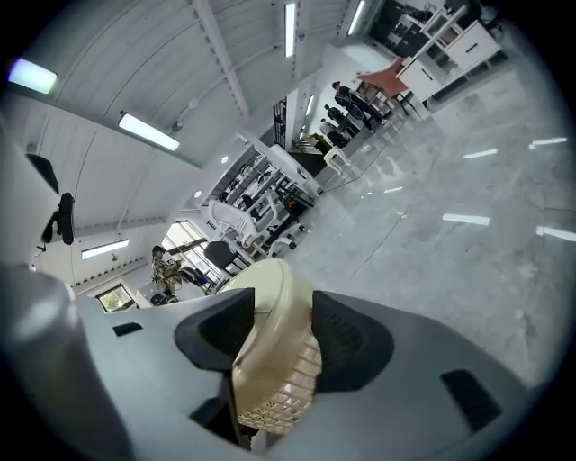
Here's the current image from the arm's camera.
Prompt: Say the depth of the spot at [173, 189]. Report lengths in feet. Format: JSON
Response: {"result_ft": 9.5}

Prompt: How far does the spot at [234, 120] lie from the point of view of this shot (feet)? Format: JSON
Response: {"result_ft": 8.9}

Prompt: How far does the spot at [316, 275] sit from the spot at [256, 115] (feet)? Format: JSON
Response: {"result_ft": 13.3}

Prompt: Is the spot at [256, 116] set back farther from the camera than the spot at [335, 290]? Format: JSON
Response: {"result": true}

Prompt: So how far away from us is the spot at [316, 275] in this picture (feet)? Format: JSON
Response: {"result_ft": 2.1}

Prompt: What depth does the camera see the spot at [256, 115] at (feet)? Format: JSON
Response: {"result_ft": 9.8}

